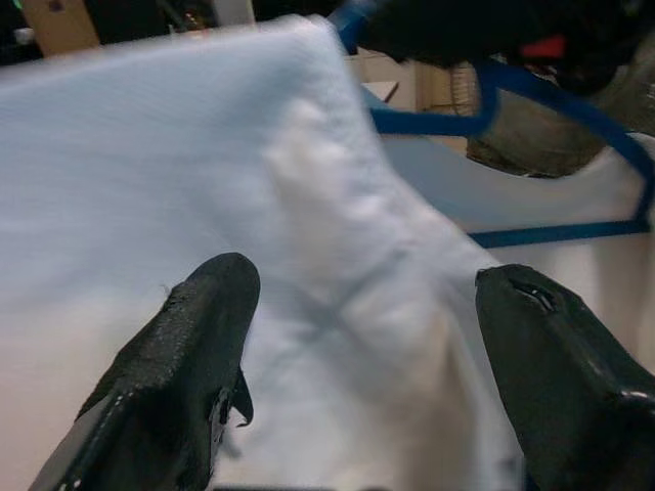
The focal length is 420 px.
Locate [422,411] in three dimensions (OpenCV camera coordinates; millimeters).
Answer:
(26, 47, 120)

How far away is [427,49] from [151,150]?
8.0 cm

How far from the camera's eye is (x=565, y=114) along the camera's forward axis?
0.563 feet

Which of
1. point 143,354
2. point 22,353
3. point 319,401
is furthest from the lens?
point 319,401

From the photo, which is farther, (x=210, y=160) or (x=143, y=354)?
(x=210, y=160)

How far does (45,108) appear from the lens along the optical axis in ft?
0.288

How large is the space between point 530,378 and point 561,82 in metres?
0.132

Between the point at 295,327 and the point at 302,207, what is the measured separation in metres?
0.034

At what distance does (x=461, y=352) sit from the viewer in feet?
0.372

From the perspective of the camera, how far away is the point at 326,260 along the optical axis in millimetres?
113

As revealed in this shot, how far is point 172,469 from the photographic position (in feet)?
0.208

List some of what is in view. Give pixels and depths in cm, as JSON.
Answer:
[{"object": "white cloth", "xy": [308, 234], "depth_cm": 11.2}]

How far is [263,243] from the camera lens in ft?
0.365

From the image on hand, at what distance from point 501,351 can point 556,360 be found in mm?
20

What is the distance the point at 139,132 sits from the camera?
95 millimetres

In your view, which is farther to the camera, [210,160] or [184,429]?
[210,160]

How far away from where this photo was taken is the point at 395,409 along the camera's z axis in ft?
0.395

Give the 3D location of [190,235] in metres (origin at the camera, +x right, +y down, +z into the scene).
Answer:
(-0.035, -0.003, 0.106)
